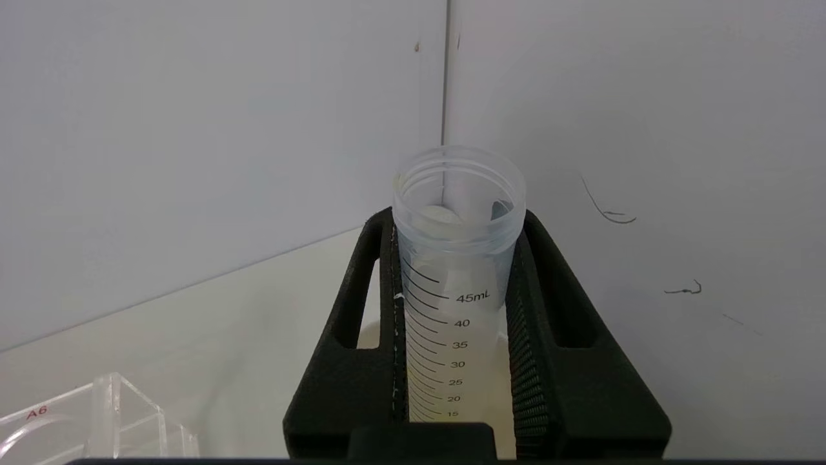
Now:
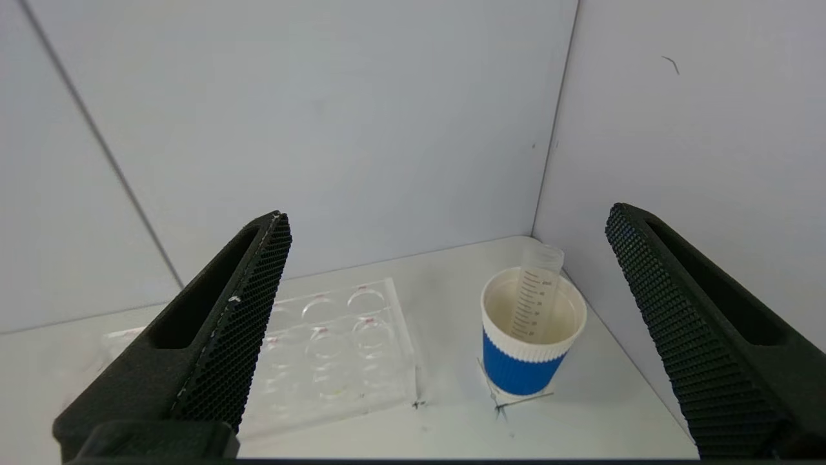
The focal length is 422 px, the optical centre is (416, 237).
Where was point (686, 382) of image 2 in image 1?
on the gripper
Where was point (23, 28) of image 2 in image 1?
out of view
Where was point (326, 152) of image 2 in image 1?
out of view
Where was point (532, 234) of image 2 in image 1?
[439, 203]
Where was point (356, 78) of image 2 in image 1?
out of view
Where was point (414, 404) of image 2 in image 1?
out of view
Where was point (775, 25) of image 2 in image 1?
out of view
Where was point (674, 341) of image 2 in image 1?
on the gripper
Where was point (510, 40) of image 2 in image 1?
out of view
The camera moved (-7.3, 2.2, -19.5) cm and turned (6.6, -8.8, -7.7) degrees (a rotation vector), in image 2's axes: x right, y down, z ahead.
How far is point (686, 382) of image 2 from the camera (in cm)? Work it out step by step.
In image 1: it moves with the camera, so can't triangulate
Depth ~ 8.8 cm
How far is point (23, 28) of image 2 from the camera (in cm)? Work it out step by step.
In image 1: out of view, so can't triangulate
Depth ~ 27.1 cm
